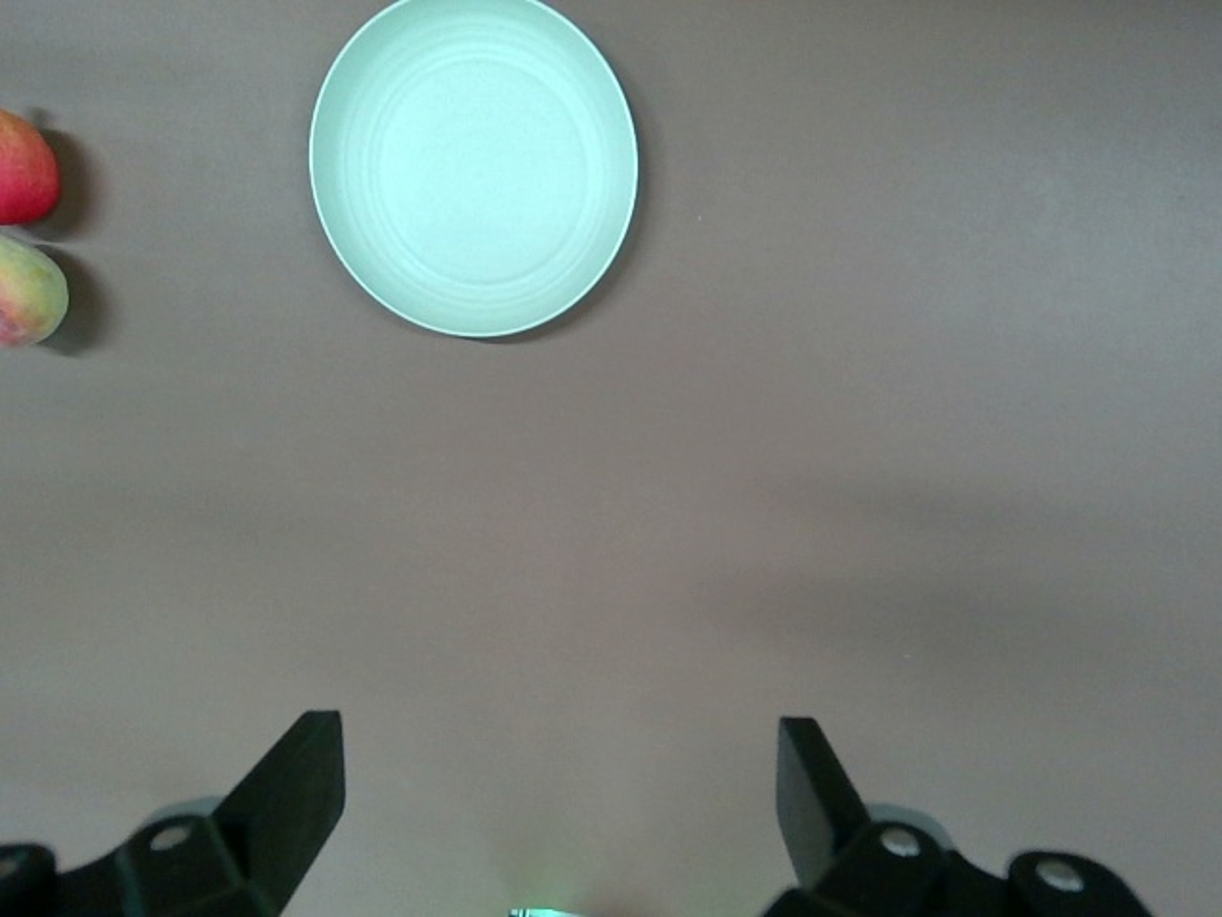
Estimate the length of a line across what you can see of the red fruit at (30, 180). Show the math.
True span ≈ 6.3 cm
Edge pixels: (30, 125), (30, 220)
Apparent span = 220 - 125 = 95 px
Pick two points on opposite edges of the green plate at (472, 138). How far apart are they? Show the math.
True span ≈ 22.7 cm
Edge pixels: (310, 168), (636, 168)
Apparent span = 636 - 310 = 326 px
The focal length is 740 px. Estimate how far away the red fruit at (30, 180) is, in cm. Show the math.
Distance = focal length · true span / apparent span = 740 · 6.3 / 95 = 49.1 cm
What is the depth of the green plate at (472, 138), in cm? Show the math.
Distance = focal length · true span / apparent span = 740 · 22.7 / 326 = 51.5 cm
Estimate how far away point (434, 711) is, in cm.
62.5
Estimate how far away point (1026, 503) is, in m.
0.556
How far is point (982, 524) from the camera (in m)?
0.561
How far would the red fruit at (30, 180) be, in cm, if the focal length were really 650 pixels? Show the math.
Distance = focal length · true span / apparent span = 650 · 6.3 / 95 = 43.1 cm
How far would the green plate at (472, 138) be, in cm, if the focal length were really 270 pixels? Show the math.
Distance = focal length · true span / apparent span = 270 · 22.7 / 326 = 18.8 cm
